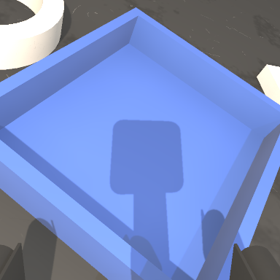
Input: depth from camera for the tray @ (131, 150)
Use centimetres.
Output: 19.7cm
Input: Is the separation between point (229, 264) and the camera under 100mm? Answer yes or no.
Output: no
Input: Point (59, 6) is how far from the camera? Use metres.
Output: 0.227m
